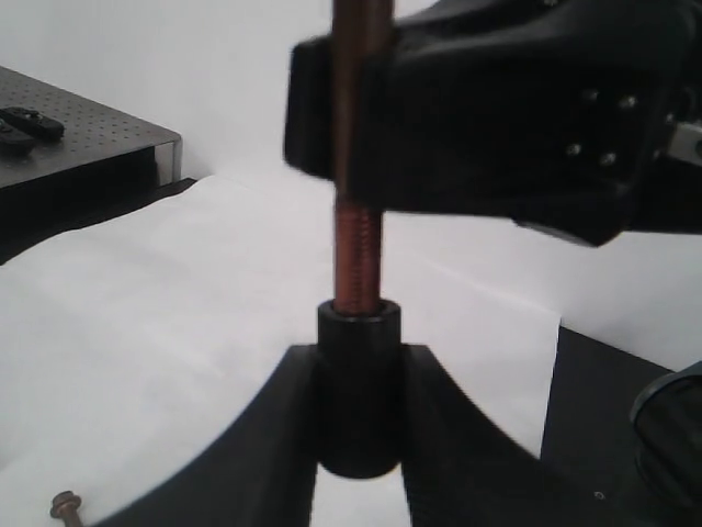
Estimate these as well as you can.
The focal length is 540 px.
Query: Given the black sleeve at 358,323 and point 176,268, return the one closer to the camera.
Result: The black sleeve at 358,323.
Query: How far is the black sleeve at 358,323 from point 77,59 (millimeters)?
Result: Roughly 979 mm.
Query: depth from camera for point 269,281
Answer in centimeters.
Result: Roughly 66.7 cm.
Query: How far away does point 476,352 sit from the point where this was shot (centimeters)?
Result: Roughly 62.4 cm.
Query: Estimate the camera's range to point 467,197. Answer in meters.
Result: Roughly 0.101 m.
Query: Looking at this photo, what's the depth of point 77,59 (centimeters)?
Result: Roughly 90.8 cm.
